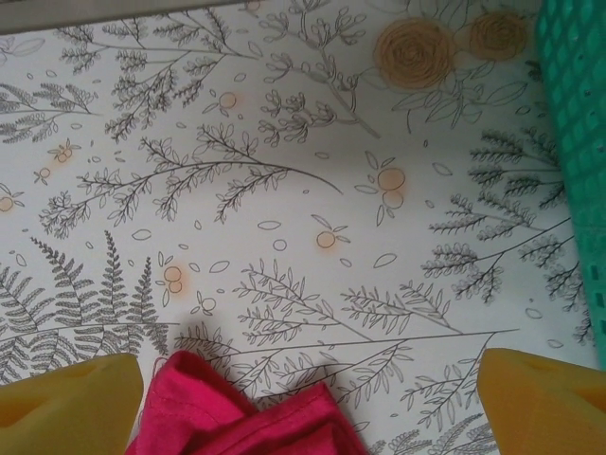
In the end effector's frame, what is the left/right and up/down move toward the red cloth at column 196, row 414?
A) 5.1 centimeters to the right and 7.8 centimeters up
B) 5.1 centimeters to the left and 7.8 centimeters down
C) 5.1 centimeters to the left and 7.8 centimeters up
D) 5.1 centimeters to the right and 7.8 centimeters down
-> B
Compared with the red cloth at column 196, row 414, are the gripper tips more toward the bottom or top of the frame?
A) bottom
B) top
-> B
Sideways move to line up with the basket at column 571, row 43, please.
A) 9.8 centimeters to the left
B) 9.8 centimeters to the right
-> B
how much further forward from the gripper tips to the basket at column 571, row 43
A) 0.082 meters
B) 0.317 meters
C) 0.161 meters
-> A
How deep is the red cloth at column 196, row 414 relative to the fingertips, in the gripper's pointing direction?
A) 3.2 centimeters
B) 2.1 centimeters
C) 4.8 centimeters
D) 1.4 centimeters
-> C
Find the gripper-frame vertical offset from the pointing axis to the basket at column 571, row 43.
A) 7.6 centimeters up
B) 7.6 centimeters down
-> A
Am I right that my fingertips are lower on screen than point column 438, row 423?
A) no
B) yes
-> A
